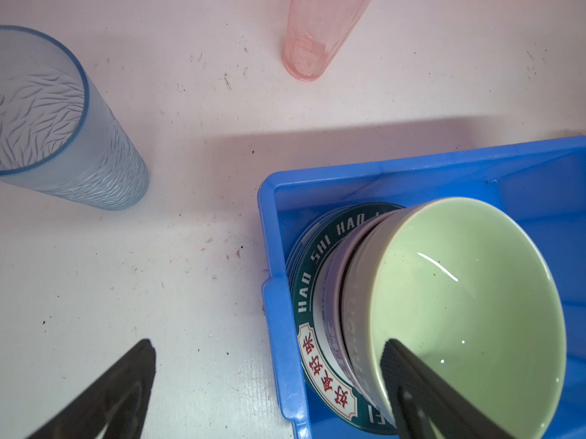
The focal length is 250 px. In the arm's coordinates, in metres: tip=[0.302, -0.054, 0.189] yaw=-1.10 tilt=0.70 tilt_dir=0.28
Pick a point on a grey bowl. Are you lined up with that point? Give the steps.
Grey bowl: at (335, 273)
Where the gripper would land if lowered vertically: (239, 303)
Gap right in the image ≈ 0.066 m
Gap up in the image ≈ 0.029 m
Image right, in the arm's axes = (cos(yaw), sin(yaw)) = (cos(-1.10), sin(-1.10)) = (0.454, -0.891)
Image up, in the arm's axes = (-sin(yaw), cos(yaw)) = (0.891, 0.454)
Move = gap right · image right + gap up · image up = 0.066 · (0.454, -0.891) + 0.029 · (0.891, 0.454) = (0.056, -0.046) m
Goal = tip + move = (0.302, -0.054) + (0.056, -0.046) = (0.358, -0.100) m
Length of the move = √(0.056² + (-0.046)²) = 0.072 m
Lined up (within 0.02 m)? 0.072 ≥ 0.02, so no
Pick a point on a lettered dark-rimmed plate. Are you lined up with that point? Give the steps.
Lettered dark-rimmed plate: at (311, 266)
Where the gripper would land if lowered vertically: (239, 303)
Gap right in the image ≈ 0.065 m
Gap up in the image ≈ 0.035 m
Image right, in the arm's axes = (cos(yaw), sin(yaw)) = (cos(-1.10), sin(-1.10)) = (0.454, -0.891)
Image up, in the arm's axes = (-sin(yaw), cos(yaw)) = (0.891, 0.454)
Move = gap right · image right + gap up · image up = 0.065 · (0.454, -0.891) + 0.035 · (0.891, 0.454) = (0.061, -0.042) m
Goal = tip + move = (0.302, -0.054) + (0.061, -0.042) = (0.363, -0.096) m
Length of the move = √(0.061² + (-0.042)²) = 0.074 m
Lined up (within 0.02 m)? 0.074 ≥ 0.02, so no
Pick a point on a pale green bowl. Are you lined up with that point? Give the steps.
Pale green bowl: at (467, 289)
Where the gripper would land if lowered vertically: (239, 303)
Gap right in the image ≈ 0.182 m
Gap up in the image ≈ 0.016 m
Image right, in the arm's axes = (cos(yaw), sin(yaw)) = (cos(-1.10), sin(-1.10)) = (0.454, -0.891)
Image up, in the arm's axes = (-sin(yaw), cos(yaw)) = (0.891, 0.454)
Move = gap right · image right + gap up · image up = 0.182 · (0.454, -0.891) + 0.016 · (0.891, 0.454) = (0.097, -0.155) m
Goal = tip + move = (0.302, -0.054) + (0.097, -0.155) = (0.399, -0.209) m
Length of the move = √(0.097² + (-0.155)²) = 0.183 m
Lined up (within 0.02 m)? 0.183 ≥ 0.02, so no
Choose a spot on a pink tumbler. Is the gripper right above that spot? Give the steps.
Pink tumbler: at (311, 41)
Where the gripper would land if lowered vertically: (239, 303)
Gap right in the image ≈ 0.068 m
Gap up in the image ≈ 0.256 m
Image right, in the arm's axes = (cos(yaw), sin(yaw)) = (cos(-1.10), sin(-1.10)) = (0.454, -0.891)
Image up, in the arm's axes = (-sin(yaw), cos(yaw)) = (0.891, 0.454)
Move = gap right · image right + gap up · image up = 0.068 · (0.454, -0.891) + 0.256 · (0.891, 0.454) = (0.259, 0.056) m
Goal = tip + move = (0.302, -0.054) + (0.259, 0.056) = (0.561, 0.002) m
Length of the move = √(0.259² + 0.056²) = 0.265 m
Lined up (within 0.02 m)? 0.265 ≥ 0.02, so no
